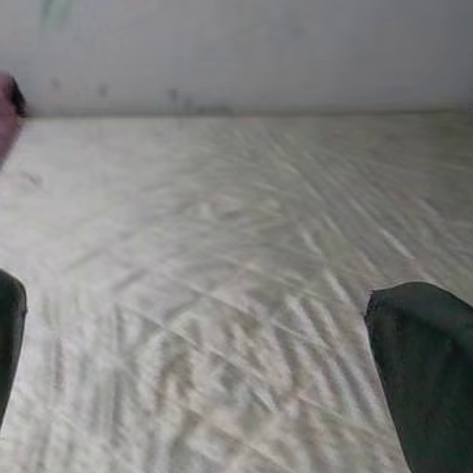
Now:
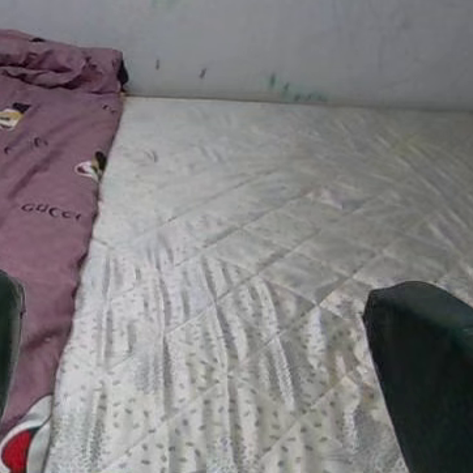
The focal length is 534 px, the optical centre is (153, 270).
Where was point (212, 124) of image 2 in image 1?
[107, 143]
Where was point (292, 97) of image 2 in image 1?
[195, 110]
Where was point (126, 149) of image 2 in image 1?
[11, 174]
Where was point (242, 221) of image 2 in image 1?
[110, 242]
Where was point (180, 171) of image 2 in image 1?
[60, 194]
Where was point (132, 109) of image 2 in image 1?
[28, 131]
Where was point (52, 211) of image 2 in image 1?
out of view
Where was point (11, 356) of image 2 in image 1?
on the gripper
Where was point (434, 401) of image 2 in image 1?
on the gripper
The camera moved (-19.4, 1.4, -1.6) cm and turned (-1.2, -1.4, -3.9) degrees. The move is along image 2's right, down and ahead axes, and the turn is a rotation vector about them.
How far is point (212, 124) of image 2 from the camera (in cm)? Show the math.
Match in image 1: (107, 143)
Lens distortion: small
Corrected for the turn = (107, 143) rotated by (1.2, 1.4, 3.9) degrees = (129, 129)
Shift in x = 129 - 212 = -83 px
Pixels from centre = 129 - 153 = -24 px
Depth = (focal length * move right - pixels from centre * move ahead) / shift = (534 * (-19.4) - (-24) * (-1.6)) / (-83) = (-10359.6 - 38.4) / (-83) = -10398 / (-83) = 125.3 cm
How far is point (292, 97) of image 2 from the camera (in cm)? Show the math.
Match in image 1: (195, 110)
Lens distortion: small
Corrected for the turn = (195, 110) rotated by (1.2, 1.4, 3.9) degrees = (220, 101)
Shift in x = 220 - 292 = -72 px
Pixels from centre = 220 - 153 = 67 px
Depth = (focal length * move right - pixels from centre * move ahead) / shift = (534 * (-19.4) - 67 * (-1.6)) / (-72) = (-10359.6 - (-107.2)) / (-72) = -10252.4 / (-72) = 142.4 cm
